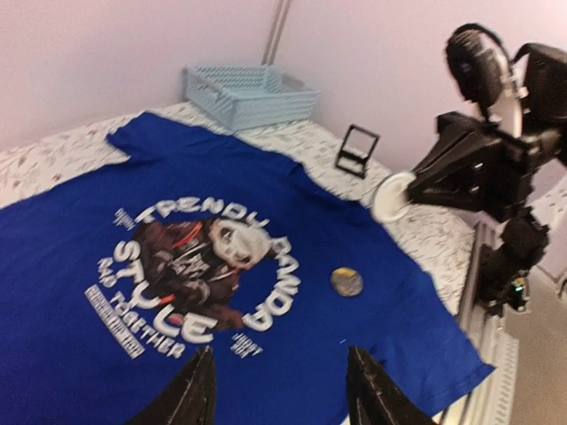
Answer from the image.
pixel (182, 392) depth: 6.4 cm
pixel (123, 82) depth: 53.5 cm
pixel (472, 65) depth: 16.5 cm
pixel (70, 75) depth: 42.8 cm
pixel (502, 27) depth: 44.4 cm
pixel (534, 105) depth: 19.4 cm
